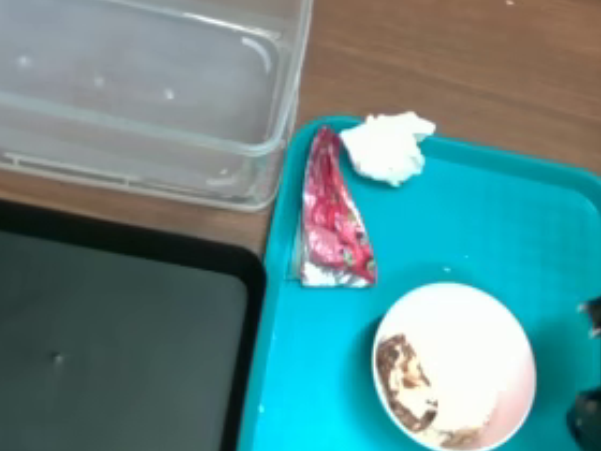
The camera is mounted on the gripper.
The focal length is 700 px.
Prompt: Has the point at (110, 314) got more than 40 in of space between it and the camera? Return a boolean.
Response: false

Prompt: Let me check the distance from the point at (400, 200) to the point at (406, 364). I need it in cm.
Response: The point at (400, 200) and the point at (406, 364) are 14 cm apart.

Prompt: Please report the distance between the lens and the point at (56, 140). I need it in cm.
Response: The depth of the point at (56, 140) is 51 cm.

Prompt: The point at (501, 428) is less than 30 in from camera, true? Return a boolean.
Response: true

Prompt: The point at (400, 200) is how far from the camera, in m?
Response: The point at (400, 200) appears at a camera distance of 0.58 m.

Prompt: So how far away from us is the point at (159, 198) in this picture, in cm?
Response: The range from the camera to the point at (159, 198) is 55 cm.

